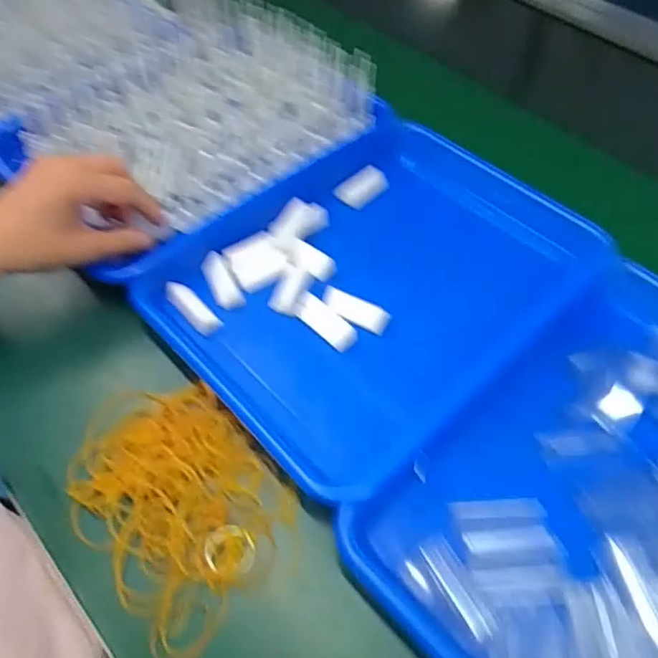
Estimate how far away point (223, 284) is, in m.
0.44
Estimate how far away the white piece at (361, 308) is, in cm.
42.5
